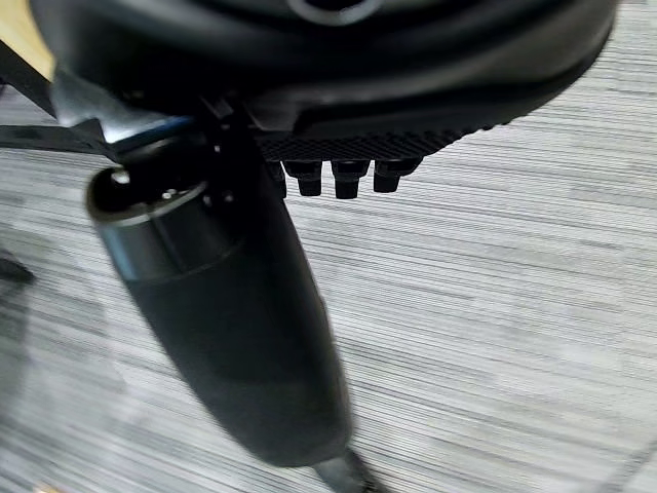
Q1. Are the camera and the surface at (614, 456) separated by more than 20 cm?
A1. yes

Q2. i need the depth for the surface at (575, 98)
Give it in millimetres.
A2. roughly 668 mm

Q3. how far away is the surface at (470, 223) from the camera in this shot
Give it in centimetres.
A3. roughly 62.5 cm

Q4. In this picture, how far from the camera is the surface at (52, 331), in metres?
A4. roughly 0.684 m

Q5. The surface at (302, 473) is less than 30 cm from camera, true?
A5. no

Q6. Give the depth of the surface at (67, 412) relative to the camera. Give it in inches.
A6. roughly 24.7 in

